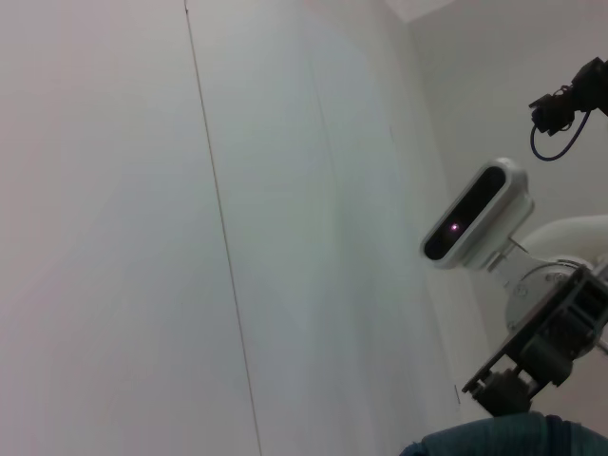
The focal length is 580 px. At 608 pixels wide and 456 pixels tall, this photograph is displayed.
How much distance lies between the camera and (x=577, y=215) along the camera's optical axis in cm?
154.0

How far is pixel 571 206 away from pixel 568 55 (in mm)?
418

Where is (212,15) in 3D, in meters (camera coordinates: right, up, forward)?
(-0.128, 0.322, 0.871)

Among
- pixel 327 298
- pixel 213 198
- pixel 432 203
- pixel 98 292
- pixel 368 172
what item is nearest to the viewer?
pixel 98 292

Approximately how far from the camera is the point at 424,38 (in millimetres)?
1855

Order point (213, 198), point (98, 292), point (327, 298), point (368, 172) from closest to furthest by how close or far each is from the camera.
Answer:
1. point (98, 292)
2. point (213, 198)
3. point (327, 298)
4. point (368, 172)

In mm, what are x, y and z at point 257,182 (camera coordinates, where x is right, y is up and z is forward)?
(-59, 70, 843)

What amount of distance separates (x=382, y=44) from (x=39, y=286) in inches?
51.41

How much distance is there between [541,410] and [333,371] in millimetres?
938

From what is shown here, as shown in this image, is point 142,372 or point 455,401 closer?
point 142,372

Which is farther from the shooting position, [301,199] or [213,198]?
[301,199]

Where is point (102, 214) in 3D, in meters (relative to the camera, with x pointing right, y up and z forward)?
(-0.195, 0.017, 0.578)

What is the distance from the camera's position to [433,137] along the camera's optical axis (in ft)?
5.830

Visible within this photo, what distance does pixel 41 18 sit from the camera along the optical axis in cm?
58.6

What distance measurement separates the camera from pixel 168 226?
2.147 ft

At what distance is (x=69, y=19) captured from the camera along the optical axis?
619mm

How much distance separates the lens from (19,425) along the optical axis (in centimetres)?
44.9

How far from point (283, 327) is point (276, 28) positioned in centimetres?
56.3

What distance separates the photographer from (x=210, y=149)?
76.5 cm

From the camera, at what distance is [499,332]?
1.630 metres

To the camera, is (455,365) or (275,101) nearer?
(275,101)

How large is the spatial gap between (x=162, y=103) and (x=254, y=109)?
0.685 ft

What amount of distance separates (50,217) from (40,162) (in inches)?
2.04
